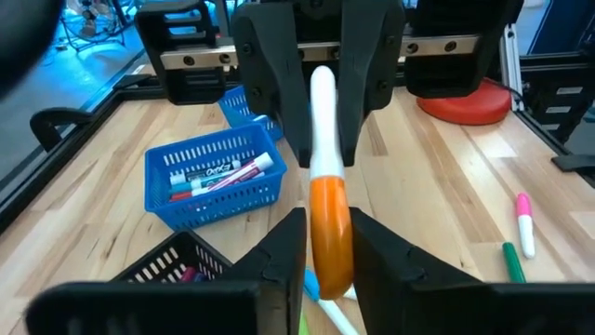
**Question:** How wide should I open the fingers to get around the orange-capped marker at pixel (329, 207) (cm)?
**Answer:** approximately 1.1 cm

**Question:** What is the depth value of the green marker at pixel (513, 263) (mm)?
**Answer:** approximately 285 mm

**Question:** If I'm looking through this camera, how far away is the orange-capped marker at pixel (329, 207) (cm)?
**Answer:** approximately 9.7 cm

